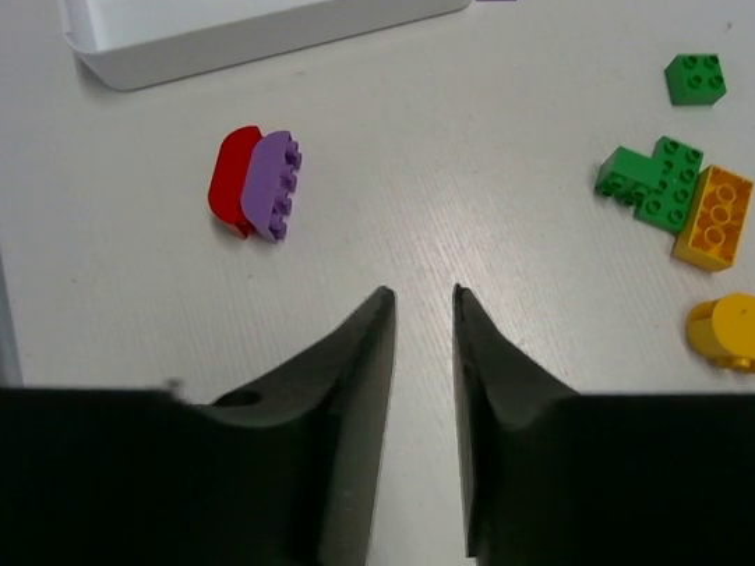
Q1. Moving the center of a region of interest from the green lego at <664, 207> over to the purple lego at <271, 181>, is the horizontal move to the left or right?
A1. Left.

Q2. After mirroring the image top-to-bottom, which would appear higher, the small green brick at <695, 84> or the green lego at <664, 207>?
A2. The green lego.

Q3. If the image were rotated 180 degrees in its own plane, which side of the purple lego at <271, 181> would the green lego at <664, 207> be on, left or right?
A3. Left.

